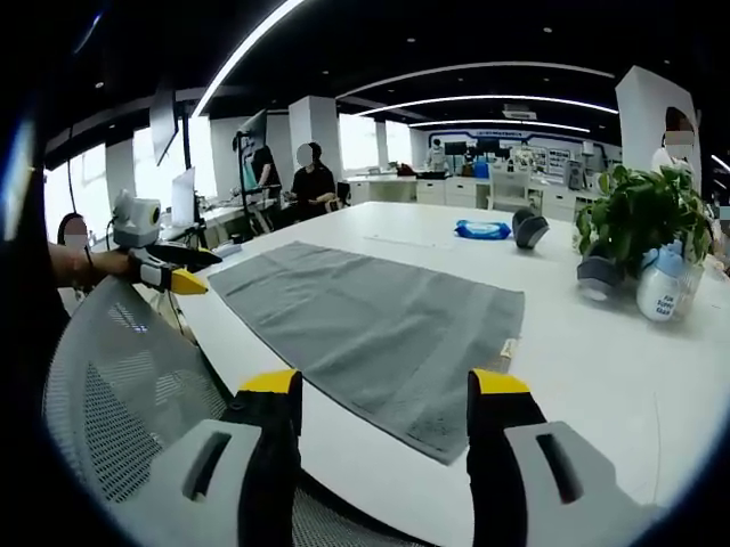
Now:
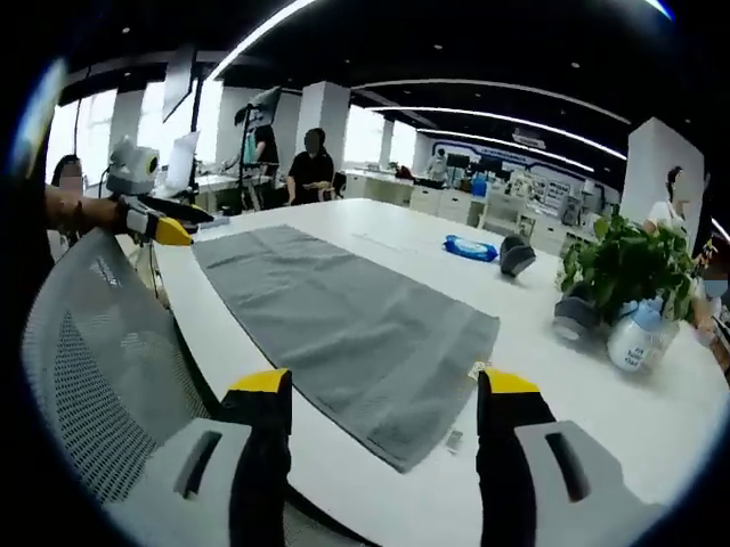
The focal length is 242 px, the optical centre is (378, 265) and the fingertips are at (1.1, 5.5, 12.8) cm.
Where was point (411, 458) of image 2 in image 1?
[454, 449]
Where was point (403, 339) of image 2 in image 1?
[429, 329]
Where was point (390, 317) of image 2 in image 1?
[414, 310]
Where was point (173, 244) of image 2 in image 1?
[190, 293]
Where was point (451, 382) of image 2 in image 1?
[484, 364]
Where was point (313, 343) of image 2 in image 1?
[339, 349]
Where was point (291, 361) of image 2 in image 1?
[319, 370]
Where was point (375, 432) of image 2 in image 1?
[414, 427]
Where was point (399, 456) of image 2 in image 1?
[441, 448]
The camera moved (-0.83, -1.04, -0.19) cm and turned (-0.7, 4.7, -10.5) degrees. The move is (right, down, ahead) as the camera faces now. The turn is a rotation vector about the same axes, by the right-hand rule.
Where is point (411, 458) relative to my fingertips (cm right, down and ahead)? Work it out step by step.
In image 1: (454, 449)
Lens distortion: too large to triangulate
Estimated depth ~ 17.5 cm
Right of the camera ~ 3.2 cm
Down from the camera ~ 18.6 cm
Offset = (right, down, depth) - fingertips = (3.2, 18.6, 17.5) - (1.1, 5.5, 12.8) = (2.1, 13.1, 4.7) cm
Between the fingers? no
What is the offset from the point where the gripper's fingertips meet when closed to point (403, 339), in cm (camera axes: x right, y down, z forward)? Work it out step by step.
In image 1: (429, 329)
Lens distortion: small
Without the rotation = (429, 329) rotated by (0.7, -4.7, 10.5) degrees = (397, 331)
Shift in y = 331 - 339 = -8 px, too small to triangulate
Estimated depth ~ 34.0 cm
Right of the camera ~ 3.6 cm
Down from the camera ~ 10.7 cm
Offset = (right, down, depth) - fingertips = (3.6, 10.7, 34.0) - (1.1, 5.5, 12.8) = (2.5, 5.2, 21.2) cm
Between the fingers? no
